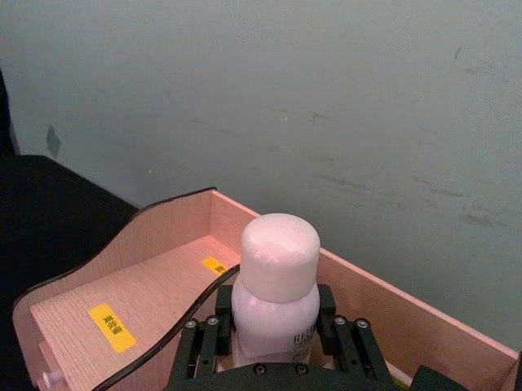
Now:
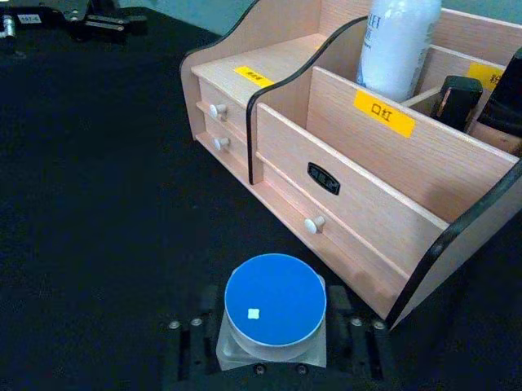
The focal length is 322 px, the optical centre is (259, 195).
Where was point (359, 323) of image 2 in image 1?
on the gripper
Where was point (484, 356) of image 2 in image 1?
out of view
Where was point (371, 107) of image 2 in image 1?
out of view
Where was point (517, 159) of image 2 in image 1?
out of view
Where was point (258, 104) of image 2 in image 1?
out of view
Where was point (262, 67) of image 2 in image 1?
[127, 304]
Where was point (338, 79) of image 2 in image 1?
hidden
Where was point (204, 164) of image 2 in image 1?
out of view
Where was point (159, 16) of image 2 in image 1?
[56, 168]
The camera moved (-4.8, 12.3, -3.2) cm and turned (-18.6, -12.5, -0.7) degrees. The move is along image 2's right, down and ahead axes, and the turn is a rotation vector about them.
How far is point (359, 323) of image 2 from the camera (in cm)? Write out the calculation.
Same point in image 1: it moves with the camera, so can't triangulate
Estimated depth ≈ 13.7 cm
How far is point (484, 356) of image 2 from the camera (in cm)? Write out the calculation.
Same point in image 1: out of view, so can't triangulate
Estimated depth ≈ 19.8 cm
